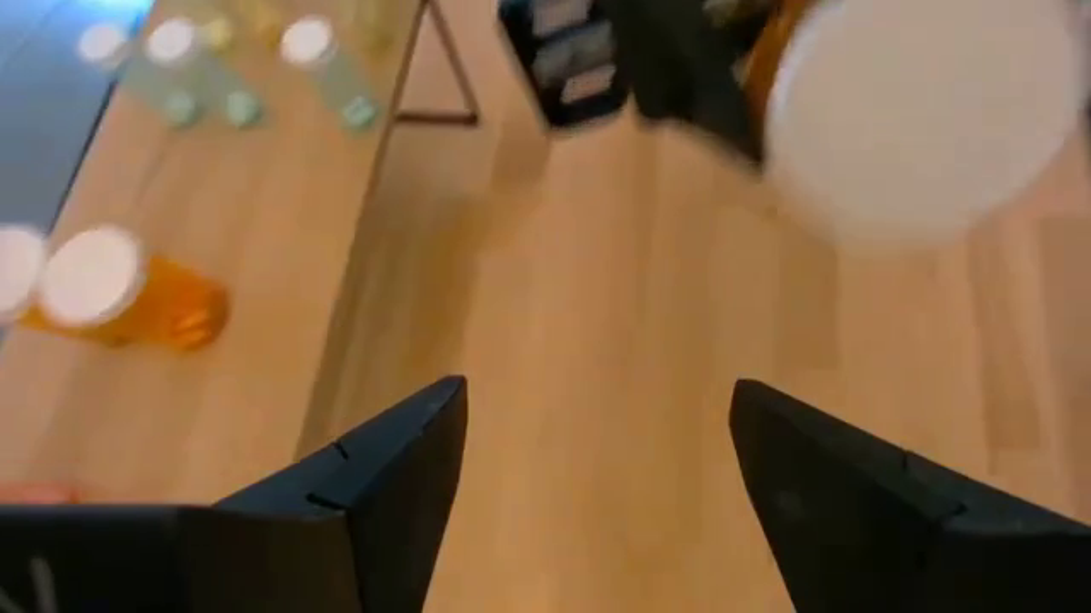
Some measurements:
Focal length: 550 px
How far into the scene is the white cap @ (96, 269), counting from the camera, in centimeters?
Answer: Close to 24.3 centimeters.
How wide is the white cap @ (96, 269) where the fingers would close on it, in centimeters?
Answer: 4.7 centimeters wide.
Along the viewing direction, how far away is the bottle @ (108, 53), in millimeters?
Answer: Roughly 289 millimeters.
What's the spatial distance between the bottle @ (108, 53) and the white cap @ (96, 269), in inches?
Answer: 5.1 inches or so.
